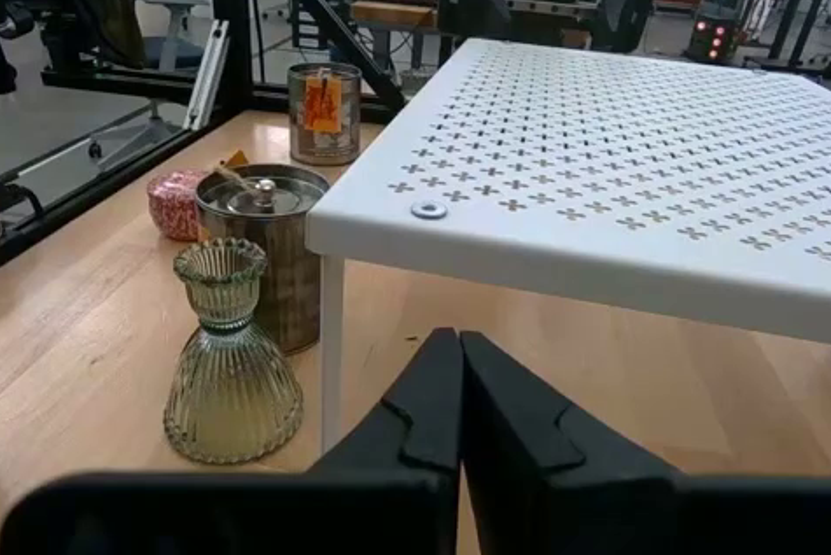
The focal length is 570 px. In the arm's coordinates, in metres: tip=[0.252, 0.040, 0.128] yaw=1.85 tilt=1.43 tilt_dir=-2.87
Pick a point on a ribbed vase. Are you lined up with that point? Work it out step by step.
Ribbed vase: pixel (233, 405)
Spot straight below the gripper: below the picture
Error right in the picture ≈ -0.085 m
Error up in the picture ≈ 0.109 m
Picture right, in the arm's axes = (cos(yaw), sin(yaw)) = (cos(1.85), sin(1.85)) = (-0.276, 0.961)
Picture up, in the arm's axes = (-sin(yaw), cos(yaw)) = (-0.961, -0.276)
Move = error right * picture right + error up * picture up = -0.085 * (-0.276, 0.961) + 0.109 * (-0.961, -0.276) = (-0.081, -0.112) m
Target = tip + move = (0.252, 0.040) + (-0.081, -0.112) = (0.171, -0.072) m
Distance to move = sqrt((-0.081)^2 + (-0.112)^2) = 0.138 m
Lined up (within 0.02 m)? 0.138 >= 0.02, so no
